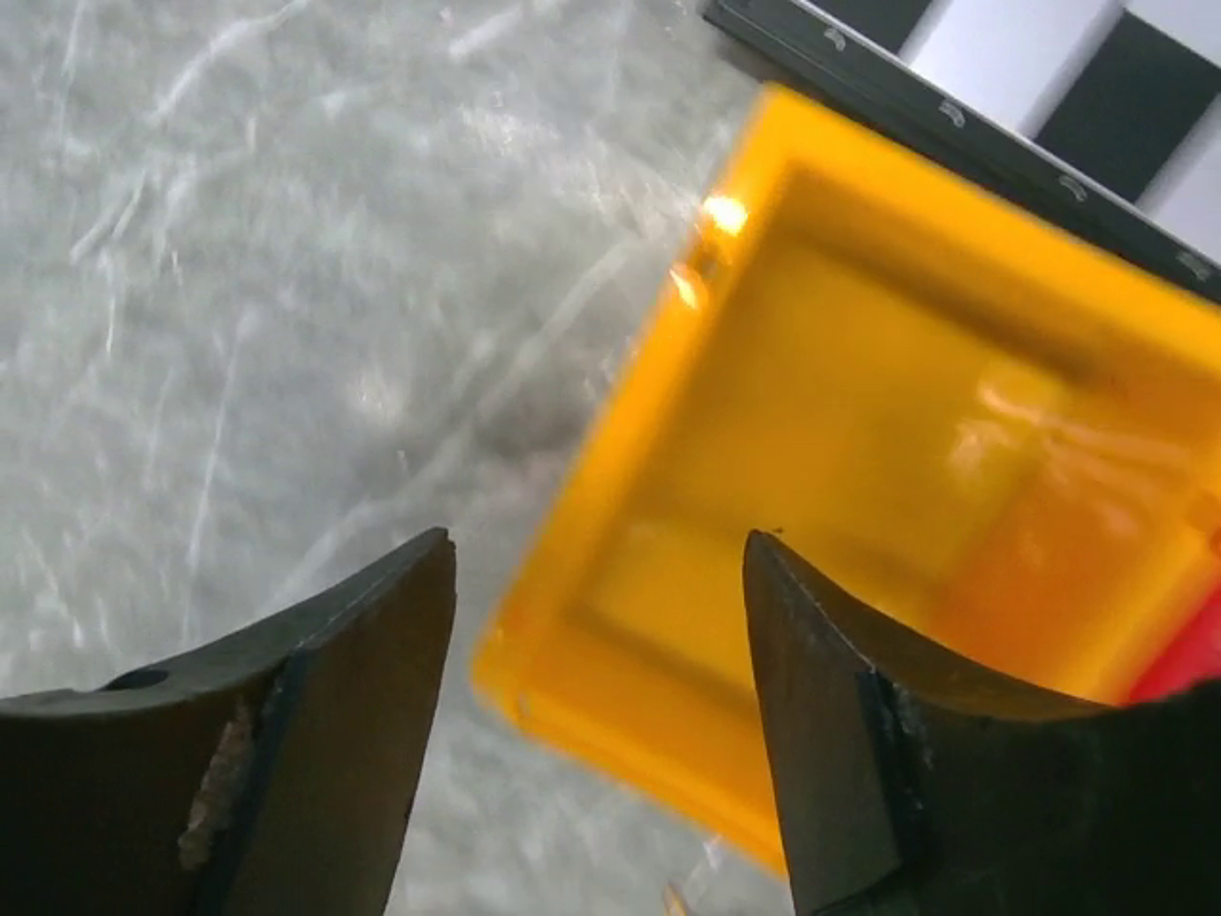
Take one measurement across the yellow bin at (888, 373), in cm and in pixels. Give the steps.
True size ≈ 12.2 cm
Edges: (616, 394), (1145, 664)
Size in pixels = sqrt((1145 - 616)^2 + (664 - 394)^2) = 594 px
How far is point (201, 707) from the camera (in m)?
0.063
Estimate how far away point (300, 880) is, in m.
0.081
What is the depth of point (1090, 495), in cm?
17.8
